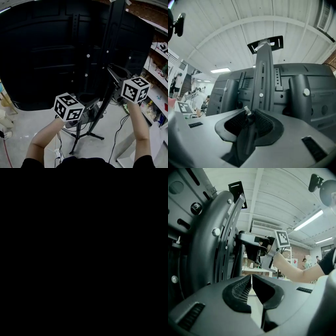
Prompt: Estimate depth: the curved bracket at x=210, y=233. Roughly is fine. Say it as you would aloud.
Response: Sixty-seven millimetres

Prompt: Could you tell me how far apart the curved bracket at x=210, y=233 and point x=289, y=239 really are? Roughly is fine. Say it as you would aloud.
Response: Three thousand one hundred fifty-nine millimetres

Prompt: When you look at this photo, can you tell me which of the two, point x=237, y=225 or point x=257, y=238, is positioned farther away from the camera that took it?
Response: Point x=237, y=225

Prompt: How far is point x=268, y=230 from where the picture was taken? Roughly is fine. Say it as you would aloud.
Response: One thousand nine hundred sixty-nine millimetres

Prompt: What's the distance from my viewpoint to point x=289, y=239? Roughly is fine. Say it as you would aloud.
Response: Two thousand three hundred twenty-six millimetres

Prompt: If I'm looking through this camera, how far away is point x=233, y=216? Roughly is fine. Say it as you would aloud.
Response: Two hundred two millimetres

